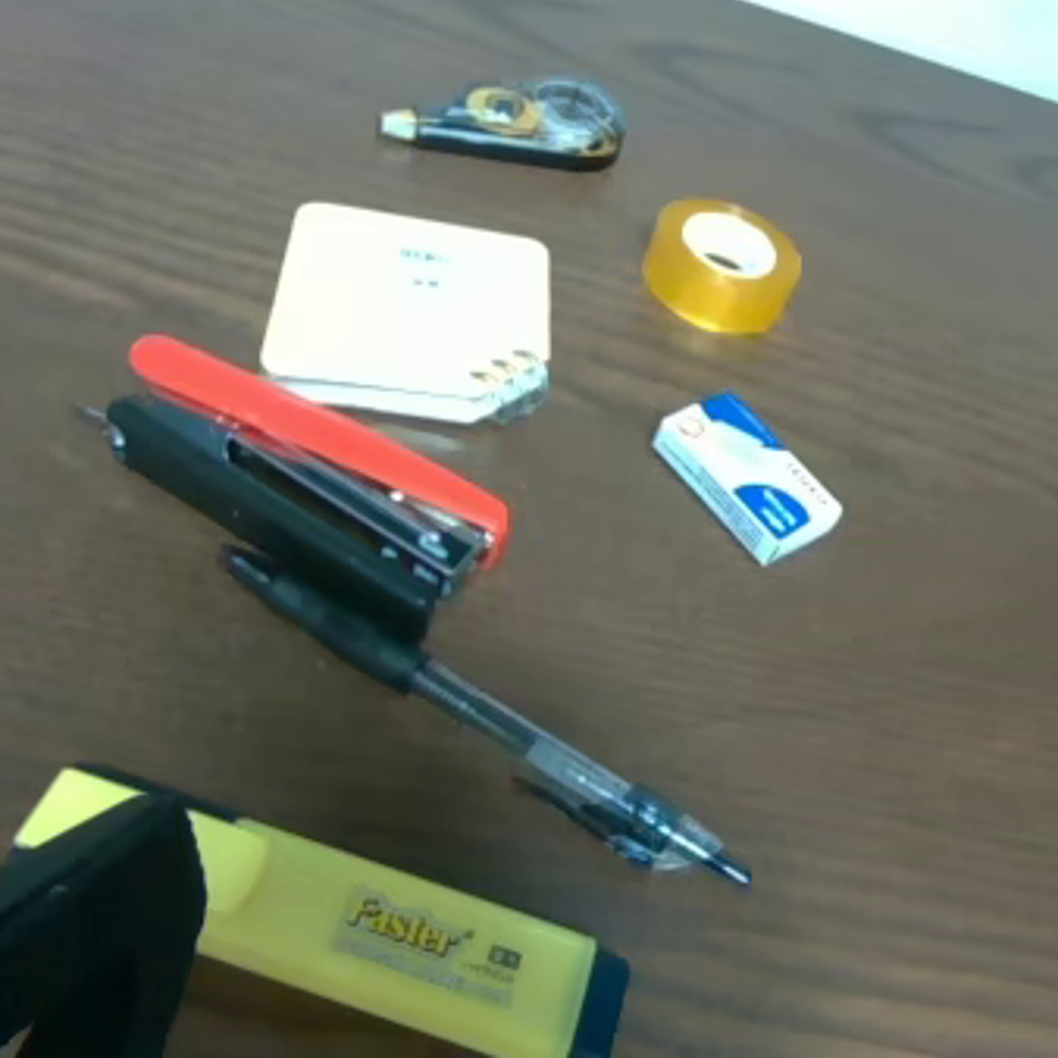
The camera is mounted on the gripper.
Q1. How wide is the tape roll located at x=724, y=264 where the fingers would close on it?
A1. About 5.2cm across.

Q2. Compare the depth of the tape roll located at x=724, y=264 and the pen located at x=611, y=806. Which is farther?
A2. I'd go with the tape roll.

Q3. If you measured straight from the tape roll located at x=724, y=264 to the yellow highlighter located at x=395, y=946 with a ruler, what would you get?
A3. Around 24.7cm.

